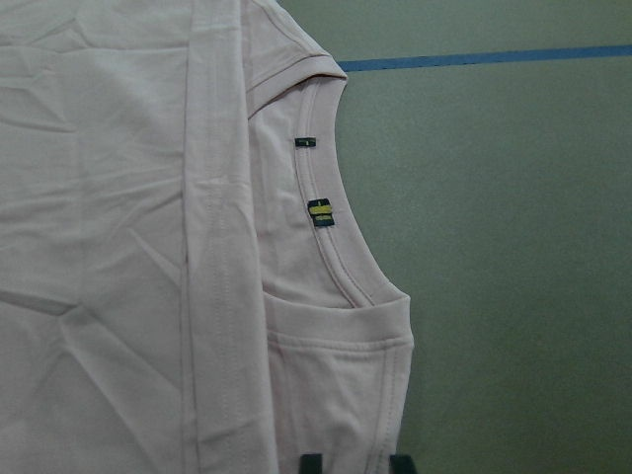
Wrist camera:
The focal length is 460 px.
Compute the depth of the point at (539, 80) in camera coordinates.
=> I'd estimate 30.3 cm.
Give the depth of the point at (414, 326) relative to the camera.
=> Estimated at 22.1 cm.
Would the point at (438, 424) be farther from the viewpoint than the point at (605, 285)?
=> No
